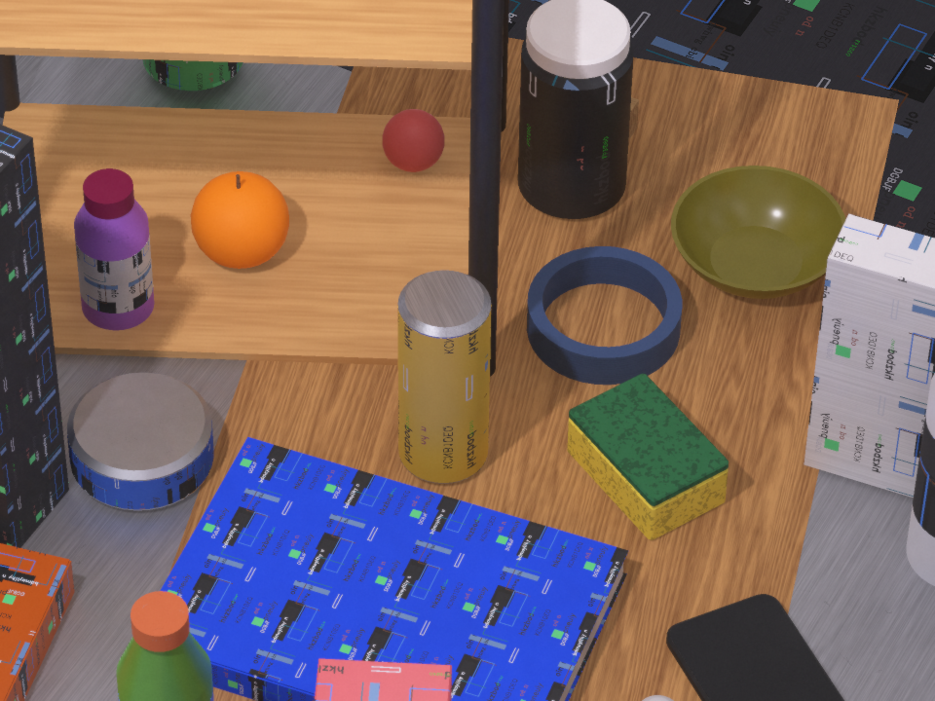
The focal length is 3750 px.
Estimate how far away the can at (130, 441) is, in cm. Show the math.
Physical span ≈ 8.4 cm
Edge pixels: (69, 446), (212, 436)
Span in pixels = √((212 − 69)² + (446 − 436)²) = 143 px
Distance from the camera = focal length × physical span / span in pixels = 3750 × 8.4 / 143 = 220.3 cm
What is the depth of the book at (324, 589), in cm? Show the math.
Physical span ≈ 23.9 cm
Edge pixels: (184, 548), (584, 667)
Span in pixels = √((584 − 184)² + (667 − 548)²) = 417 px
Distance from the camera = focal length × physical span / span in pixels = 3750 × 23.9 / 417 = 214.9 cm
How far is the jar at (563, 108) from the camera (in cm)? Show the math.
Physical span ≈ 6.7 cm
Edge pixels: (520, 107), (629, 110)
Span in pixels = √((629 − 520)² + (110 − 107)²) = 109 px
Distance from the camera = focal length × physical span / span in pixels = 3750 × 6.7 / 109 = 230.5 cm
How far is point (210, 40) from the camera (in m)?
2.10
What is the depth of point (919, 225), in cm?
345.6
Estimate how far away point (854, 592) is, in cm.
216.1
